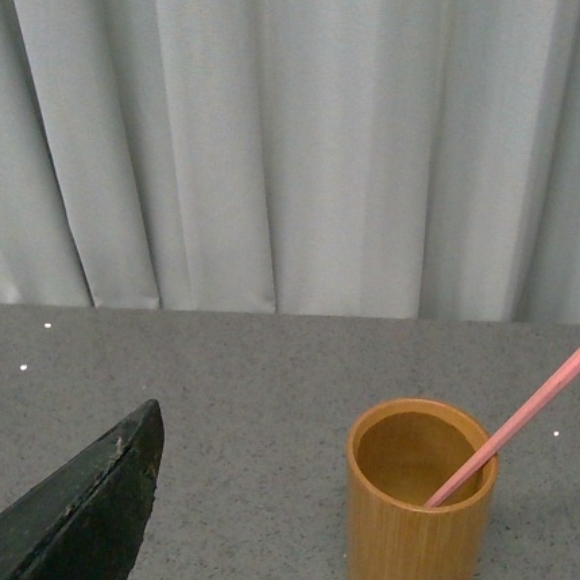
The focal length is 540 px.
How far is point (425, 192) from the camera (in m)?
0.572
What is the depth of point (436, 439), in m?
0.323
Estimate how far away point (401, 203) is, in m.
0.562
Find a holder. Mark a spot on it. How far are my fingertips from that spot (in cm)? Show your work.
Where the fingertips would meet: at (370, 414), depth ≈ 10.0 cm
Holder: at (418, 524), depth ≈ 26.5 cm
Forward = object depth − fingertip depth = 26.5 − 10.0 = 16.5 cm
Right of the fingertips ≈ 3.7 cm
Down from the fingertips ≈ 9.1 cm
Straight-line distance = √(forward² + right² + down²) = √(16.5² + 3.7² + 9.1²) = 19.2 cm
